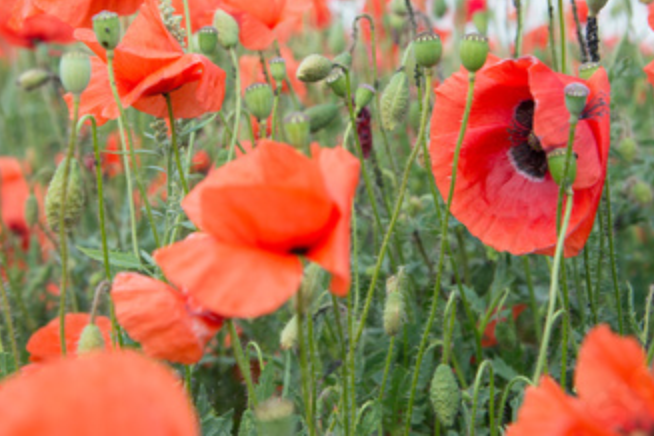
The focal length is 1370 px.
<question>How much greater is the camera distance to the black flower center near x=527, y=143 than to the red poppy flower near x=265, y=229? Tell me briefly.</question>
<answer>Approximately 130 millimetres.</answer>
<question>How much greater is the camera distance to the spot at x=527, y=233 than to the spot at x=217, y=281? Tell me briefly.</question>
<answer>Approximately 99 millimetres.</answer>
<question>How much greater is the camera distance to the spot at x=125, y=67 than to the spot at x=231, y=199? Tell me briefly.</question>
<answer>Approximately 99 millimetres.</answer>
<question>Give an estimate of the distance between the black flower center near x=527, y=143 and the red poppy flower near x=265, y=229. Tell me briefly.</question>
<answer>About 163 millimetres.</answer>
